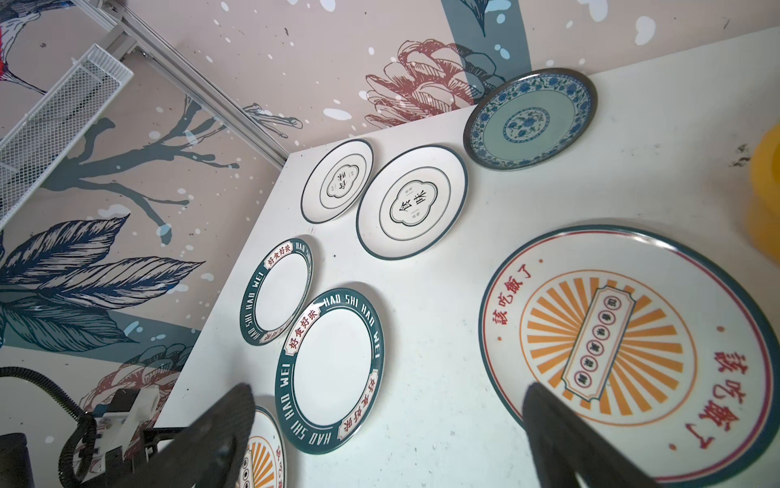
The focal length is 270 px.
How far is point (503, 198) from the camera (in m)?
0.330
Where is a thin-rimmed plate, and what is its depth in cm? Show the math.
Location: (412, 200)
Edges: (374, 256), (449, 149)
Size in the image = sqrt((449 - 374)^2 + (256 - 149)^2) = 131 px
Actual size ≈ 17.7 cm
Distance = focal length * actual size / size in the image = 270 * 17.7 / 131 = 36.5 cm
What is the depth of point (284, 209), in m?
0.618
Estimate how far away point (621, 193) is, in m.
0.263
